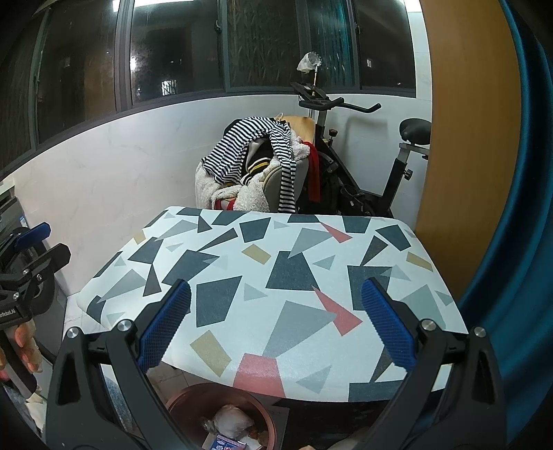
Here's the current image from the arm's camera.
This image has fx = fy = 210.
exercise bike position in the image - x=395, y=180
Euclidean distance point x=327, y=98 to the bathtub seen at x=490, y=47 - Not visible
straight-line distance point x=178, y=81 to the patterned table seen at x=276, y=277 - 142.2 cm
